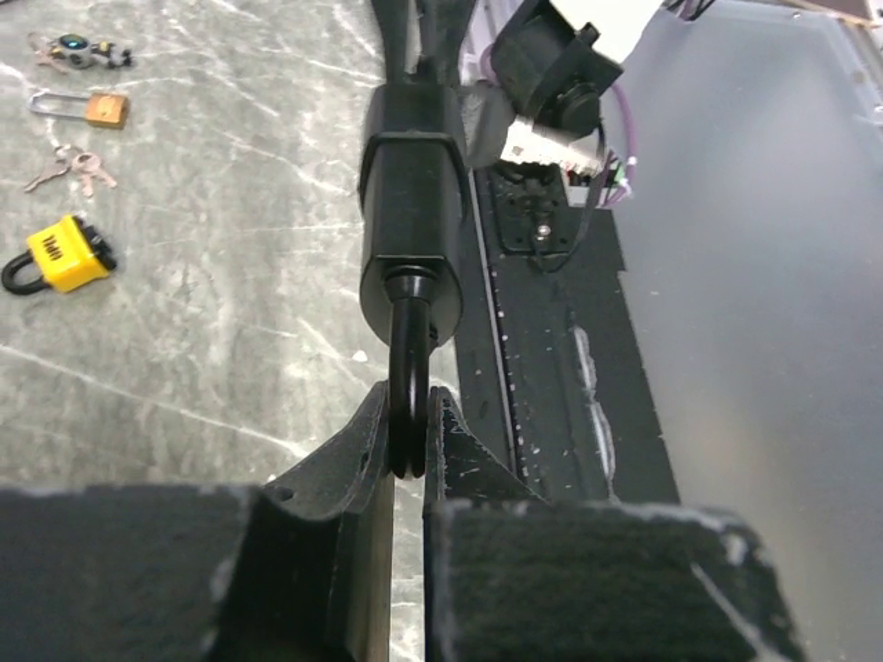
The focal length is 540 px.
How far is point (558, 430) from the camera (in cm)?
40.5
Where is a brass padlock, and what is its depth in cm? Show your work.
Pixel: (105, 111)
Edges: (29, 102), (127, 112)
Apparent span = √((127 - 29)² + (112 - 102)²) = 99 px
True span ≈ 8.0 cm
Depth = focal length · true span / apparent span = 540 · 8.0 / 99 = 43.6 cm
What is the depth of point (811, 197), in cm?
56.1
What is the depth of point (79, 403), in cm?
35.6
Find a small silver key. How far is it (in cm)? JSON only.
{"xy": [87, 164], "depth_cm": 42.9}
